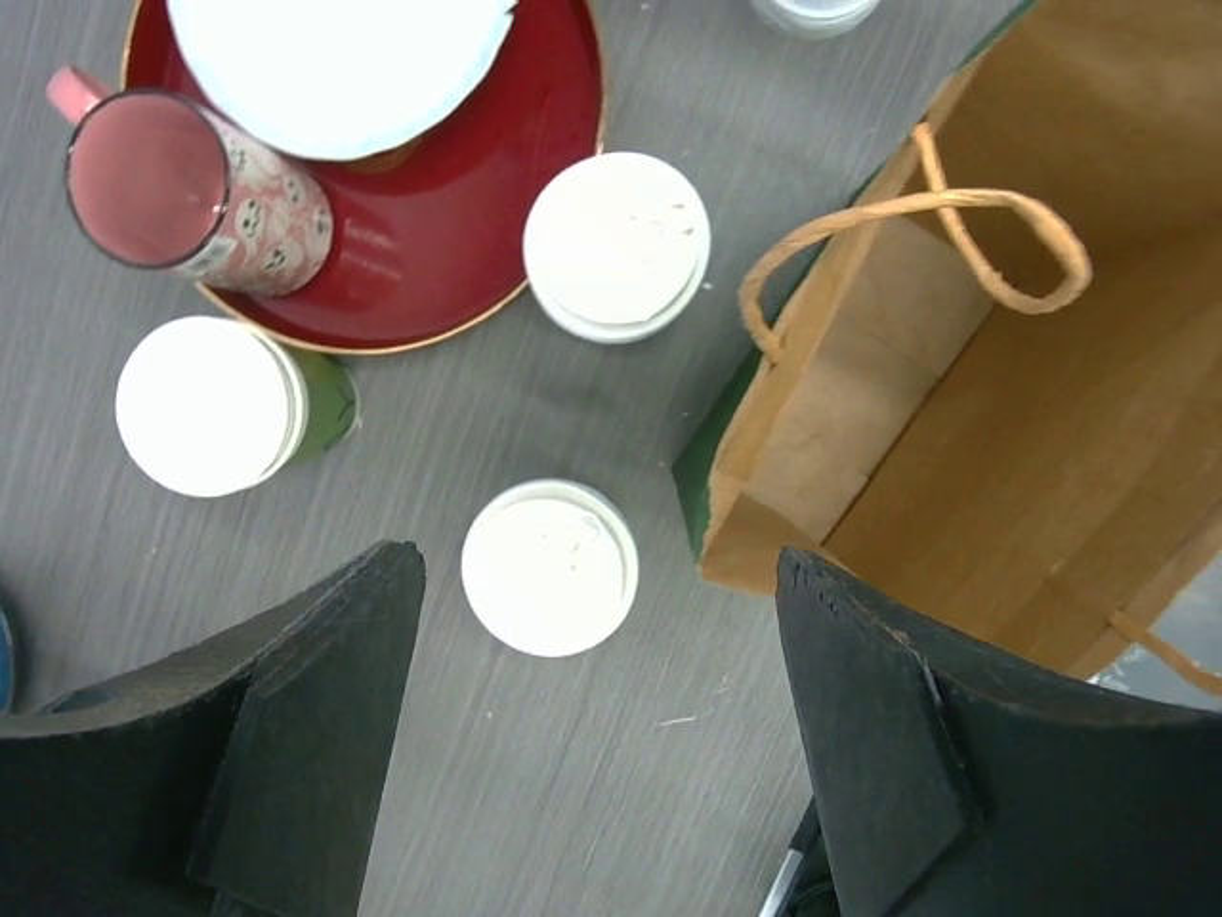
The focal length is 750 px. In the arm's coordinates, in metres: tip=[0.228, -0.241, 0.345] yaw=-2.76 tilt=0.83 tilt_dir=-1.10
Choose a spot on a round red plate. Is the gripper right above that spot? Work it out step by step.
Round red plate: pixel (426, 256)
Spot straight below the gripper: (651, 464)
Offset right in the image ≈ -0.142 m
Offset up in the image ≈ 0.132 m
Image right, in the arm's axes = (cos(yaw), sin(yaw)) = (cos(-2.76), sin(-2.76)) = (-0.928, -0.372)
Image up, in the arm's axes = (-sin(yaw), cos(yaw)) = (0.372, -0.928)
Move = offset right · image right + offset up · image up = -0.142 · (-0.928, -0.372) + 0.132 · (0.372, -0.928) = (0.181, -0.070) m
New position = tip + move = (0.228, -0.241) + (0.181, -0.070) = (0.409, -0.311) m
Distance to move = √(0.181² + (-0.070)²) = 0.194 m
Lined up (within 0.02 m)? 0.194 ≥ 0.02, so no
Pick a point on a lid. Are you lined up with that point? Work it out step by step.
Lid: pixel (205, 405)
Spot straight below the gripper: (651, 464)
Offset right in the image ≈ -0.215 m
Offset up in the image ≈ 0.036 m
Image right, in the arm's axes = (cos(yaw), sin(yaw)) = (cos(-2.76), sin(-2.76)) = (-0.928, -0.372)
Image up, in the arm's axes = (-sin(yaw), cos(yaw)) = (0.372, -0.928)
Move = offset right · image right + offset up · image up = -0.215 · (-0.928, -0.372) + 0.036 · (0.372, -0.928) = (0.213, 0.047) m
New position = tip + move = (0.228, -0.241) + (0.213, 0.047) = (0.441, -0.194) m
Distance to move = √(0.213² + 0.047²) = 0.218 m
Lined up (within 0.02 m)? 0.218 ≥ 0.02, so no
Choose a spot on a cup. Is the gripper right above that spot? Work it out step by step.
Cup: pixel (176, 191)
Spot straight below the gripper: (651, 464)
Offset right in the image ≈ -0.227 m
Offset up in the image ≈ 0.140 m
Image right, in the arm's axes = (cos(yaw), sin(yaw)) = (cos(-2.76), sin(-2.76)) = (-0.928, -0.372)
Image up, in the arm's axes = (-sin(yaw), cos(yaw)) = (0.372, -0.928)
Move = offset right · image right + offset up · image up = -0.227 · (-0.928, -0.372) + 0.140 · (0.372, -0.928) = (0.263, -0.045) m
New position = tip + move = (0.228, -0.241) + (0.263, -0.045) = (0.491, -0.286) m
Distance to move = √(0.263² + (-0.045)²) = 0.267 m
Lined up (within 0.02 m)? 0.267 ≥ 0.02, so no
